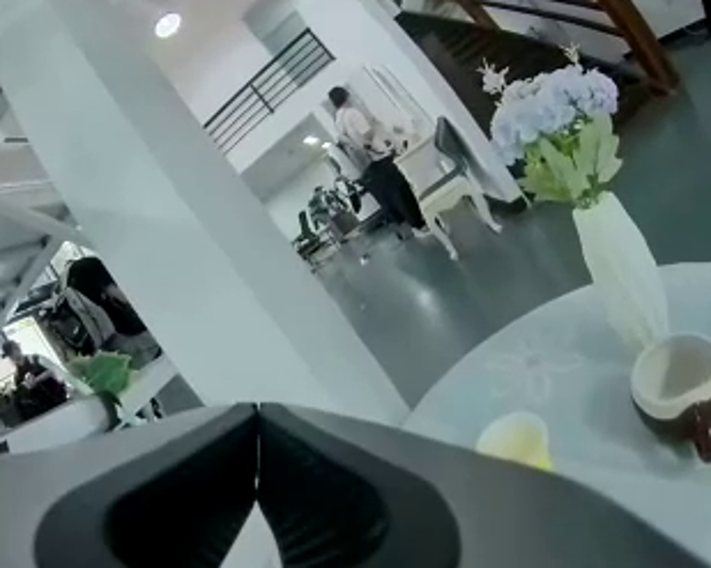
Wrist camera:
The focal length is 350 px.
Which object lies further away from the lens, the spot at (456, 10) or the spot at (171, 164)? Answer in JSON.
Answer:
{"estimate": "spot at (456, 10)"}
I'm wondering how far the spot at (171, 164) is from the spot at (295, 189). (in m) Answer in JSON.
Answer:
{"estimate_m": 5.07}
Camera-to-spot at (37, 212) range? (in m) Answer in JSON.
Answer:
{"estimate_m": 0.42}
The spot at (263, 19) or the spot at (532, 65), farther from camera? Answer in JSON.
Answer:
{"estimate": "spot at (263, 19)"}
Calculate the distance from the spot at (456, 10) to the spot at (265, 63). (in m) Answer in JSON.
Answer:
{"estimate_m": 3.07}
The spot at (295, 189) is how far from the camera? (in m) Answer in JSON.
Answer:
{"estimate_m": 5.30}
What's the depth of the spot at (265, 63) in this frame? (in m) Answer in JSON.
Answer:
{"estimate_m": 4.86}
